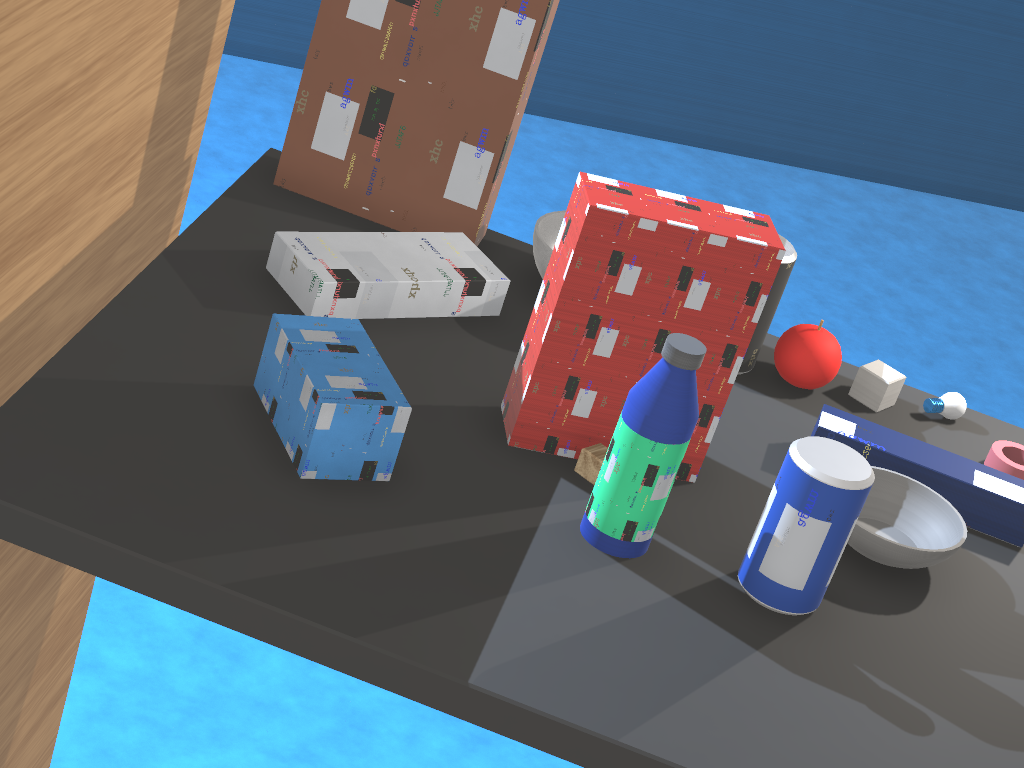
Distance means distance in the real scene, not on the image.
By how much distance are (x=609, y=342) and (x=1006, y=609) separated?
1.257 ft

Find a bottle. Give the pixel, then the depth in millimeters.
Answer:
(645, 452), 1555 millimeters

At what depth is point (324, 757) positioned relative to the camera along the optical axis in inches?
109.74

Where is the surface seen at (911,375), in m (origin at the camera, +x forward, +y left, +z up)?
(4.357, -0.812, 0.017)

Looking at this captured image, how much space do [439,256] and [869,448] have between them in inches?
15.97

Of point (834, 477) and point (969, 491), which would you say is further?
point (969, 491)

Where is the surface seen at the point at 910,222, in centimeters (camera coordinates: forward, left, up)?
(511.5, -95.1, 38.6)

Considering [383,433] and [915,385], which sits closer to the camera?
[383,433]

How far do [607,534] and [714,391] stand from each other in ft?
0.551

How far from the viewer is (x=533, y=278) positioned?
1.975 m

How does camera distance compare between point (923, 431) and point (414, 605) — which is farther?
point (923, 431)

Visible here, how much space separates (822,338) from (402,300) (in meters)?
0.383

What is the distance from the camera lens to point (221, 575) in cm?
143.2

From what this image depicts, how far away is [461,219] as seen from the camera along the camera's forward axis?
1.959 m

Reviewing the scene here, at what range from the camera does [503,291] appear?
1873 millimetres

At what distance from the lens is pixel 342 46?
1.915m

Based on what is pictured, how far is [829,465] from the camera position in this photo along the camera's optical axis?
155.3cm

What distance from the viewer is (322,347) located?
1.604 m
